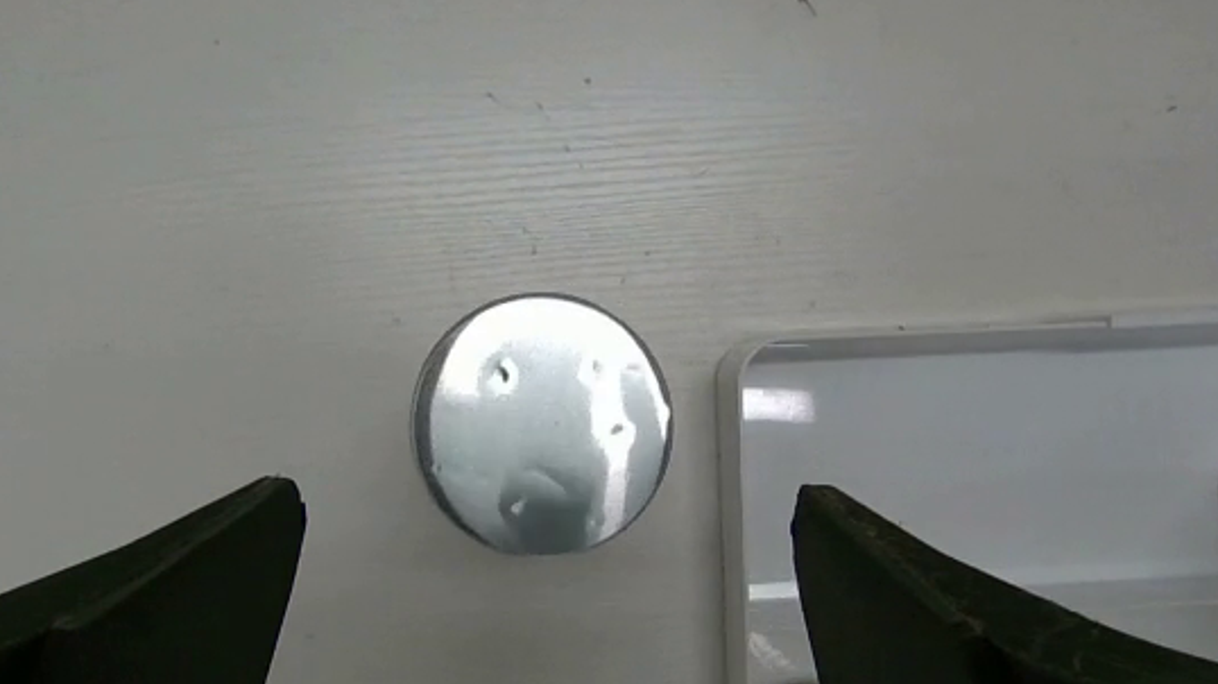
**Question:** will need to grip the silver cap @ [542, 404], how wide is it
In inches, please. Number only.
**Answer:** 2.1

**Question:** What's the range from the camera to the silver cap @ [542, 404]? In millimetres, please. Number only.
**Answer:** 189

